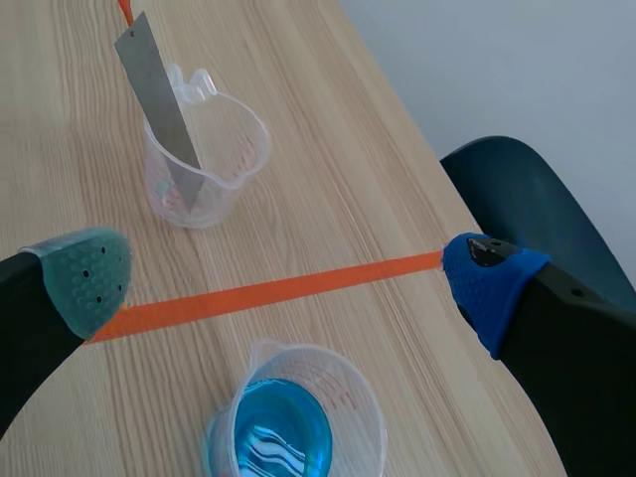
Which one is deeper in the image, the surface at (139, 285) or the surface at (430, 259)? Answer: The surface at (430, 259)
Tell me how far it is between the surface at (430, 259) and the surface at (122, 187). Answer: 33.4 centimeters
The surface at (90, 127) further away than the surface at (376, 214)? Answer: No
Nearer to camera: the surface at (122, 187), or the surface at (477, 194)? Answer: The surface at (122, 187)
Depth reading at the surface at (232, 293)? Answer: 32.2 centimeters
